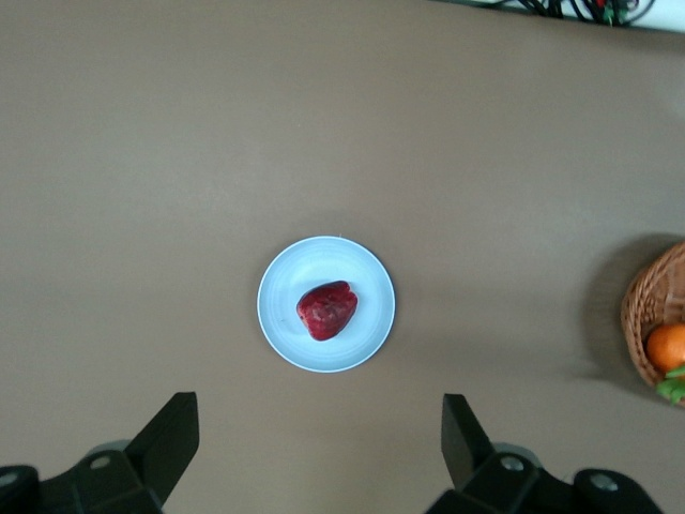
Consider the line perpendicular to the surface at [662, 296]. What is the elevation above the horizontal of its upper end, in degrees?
76 deg.
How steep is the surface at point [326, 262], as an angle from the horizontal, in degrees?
7 deg.
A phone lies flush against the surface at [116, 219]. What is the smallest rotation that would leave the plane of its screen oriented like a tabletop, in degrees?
0 deg.
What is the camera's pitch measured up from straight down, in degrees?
3 deg.
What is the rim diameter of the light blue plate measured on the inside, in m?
0.19m.
